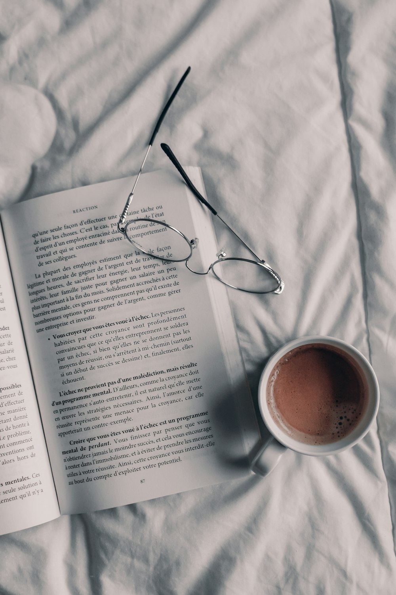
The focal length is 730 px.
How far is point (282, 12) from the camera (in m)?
0.53
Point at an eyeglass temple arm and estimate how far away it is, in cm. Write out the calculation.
Position in the image: (150, 144)
Opposite edges: (118, 228), (189, 66)
Apparent size = sqrt((189 - 118)^2 + (228 - 66)^2) = 177 px
Physical size ≈ 12.8 cm
Distance from the camera = focal length * physical size / apparent size = 730 * 12.8 / 177 = 52.8 cm
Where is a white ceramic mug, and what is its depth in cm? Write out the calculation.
Position in the image: (286, 440)
Opposite edges: (252, 470), (364, 357)
Apparent size = sqrt((364 - 252)^2 + (470 - 357)^2) = 159 px
Physical size ≈ 10.8 cm
Distance from the camera = focal length * physical size / apparent size = 730 * 10.8 / 159 = 49.6 cm
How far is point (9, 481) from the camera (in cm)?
50.5
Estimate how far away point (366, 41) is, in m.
0.53
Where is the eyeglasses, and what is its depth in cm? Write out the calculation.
Position in the image: (185, 247)
Opposite edges: (137, 175), (276, 293)
Apparent size = sqrt((276 - 137)^2 + (293 - 175)^2) = 182 px
Physical size ≈ 13.1 cm
Distance from the camera = focal length * physical size / apparent size = 730 * 13.1 / 182 = 52.5 cm
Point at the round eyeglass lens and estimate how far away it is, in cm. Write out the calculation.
Position in the image: (158, 240)
Opposite edges: (125, 226), (191, 253)
Apparent size = sqrt((191 - 125)^2 + (253 - 226)^2) = 71 px
Physical size ≈ 5.1 cm
Distance from the camera = focal length * physical size / apparent size = 730 * 5.1 / 71 = 52.4 cm
